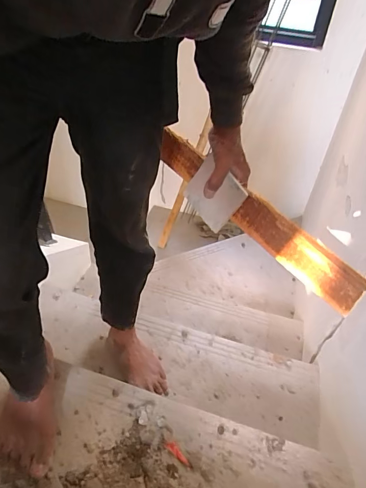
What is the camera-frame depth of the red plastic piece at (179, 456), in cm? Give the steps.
Opposite edges: (166, 442), (191, 467)
Real size parallel to the image plane ≈ 6.0 cm
Size in the image = √((191 - 166)² + (467 - 442)²) = 35 px
Focal length ≈ 350 px
Depth = focal length · real size / size in the image = 350 · 6.0 / 35 = 60.0 cm
